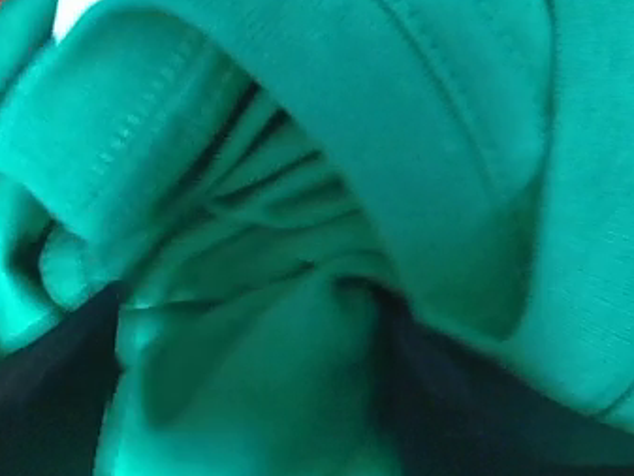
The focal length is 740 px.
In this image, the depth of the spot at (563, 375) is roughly 4.8 in.
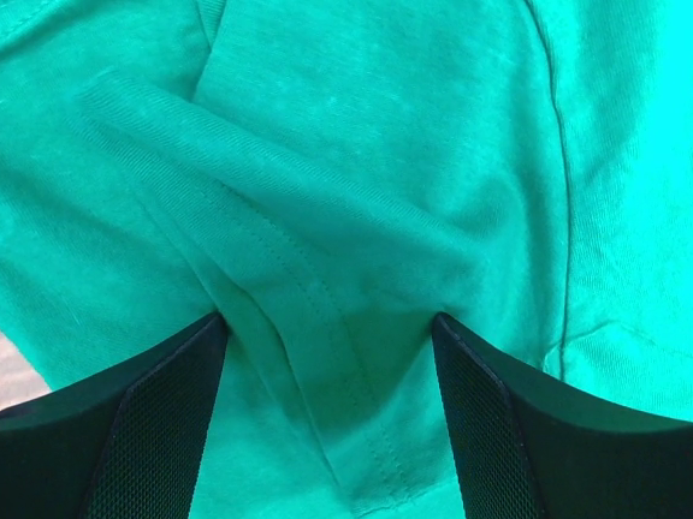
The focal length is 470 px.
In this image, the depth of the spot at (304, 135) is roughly 5.1 in.
